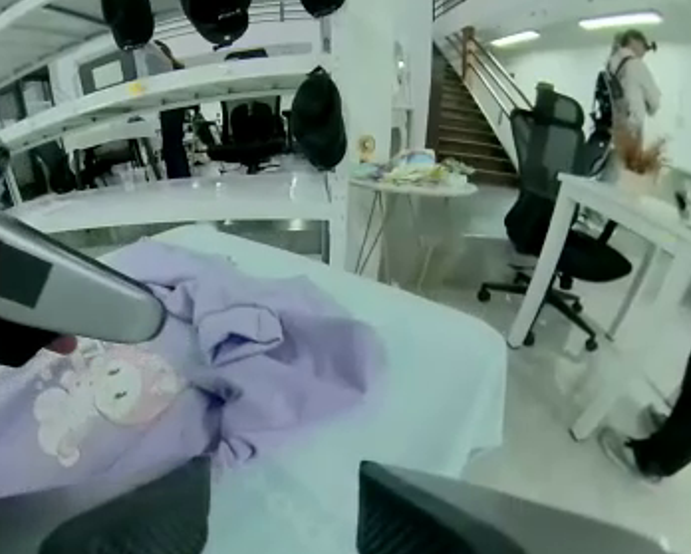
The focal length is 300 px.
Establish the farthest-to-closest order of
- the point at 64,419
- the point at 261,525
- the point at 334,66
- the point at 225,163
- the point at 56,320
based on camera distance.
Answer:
the point at 225,163 > the point at 334,66 > the point at 64,419 > the point at 261,525 > the point at 56,320

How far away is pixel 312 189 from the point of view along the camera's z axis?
1.138 meters

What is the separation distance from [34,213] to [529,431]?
222.5cm

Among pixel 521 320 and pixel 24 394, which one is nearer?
pixel 24 394

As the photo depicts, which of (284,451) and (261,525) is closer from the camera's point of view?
(261,525)

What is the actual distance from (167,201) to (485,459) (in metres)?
1.401

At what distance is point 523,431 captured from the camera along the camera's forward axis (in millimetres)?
919

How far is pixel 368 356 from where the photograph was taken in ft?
0.783

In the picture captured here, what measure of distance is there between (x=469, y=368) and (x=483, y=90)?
17.241ft

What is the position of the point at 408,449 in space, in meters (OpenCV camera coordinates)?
(0.048, 0.119, 0.192)

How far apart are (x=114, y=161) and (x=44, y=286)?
3427 mm

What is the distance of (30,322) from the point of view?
74 mm

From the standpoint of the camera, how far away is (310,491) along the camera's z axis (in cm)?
15.6

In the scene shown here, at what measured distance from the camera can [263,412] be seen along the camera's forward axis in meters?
0.184

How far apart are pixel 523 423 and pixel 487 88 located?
479.0 cm

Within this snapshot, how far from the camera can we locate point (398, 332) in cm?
31.2

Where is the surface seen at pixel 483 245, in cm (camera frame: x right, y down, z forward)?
(80.6, -19.4, 174.6)

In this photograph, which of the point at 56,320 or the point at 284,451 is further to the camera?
the point at 284,451

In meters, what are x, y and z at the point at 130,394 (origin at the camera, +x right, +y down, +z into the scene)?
(-0.179, 0.096, 0.197)

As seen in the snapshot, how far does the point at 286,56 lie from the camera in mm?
721

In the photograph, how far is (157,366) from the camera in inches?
9.09

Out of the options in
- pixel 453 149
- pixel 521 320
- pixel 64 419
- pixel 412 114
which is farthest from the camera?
pixel 453 149

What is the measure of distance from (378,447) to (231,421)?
4.13 inches
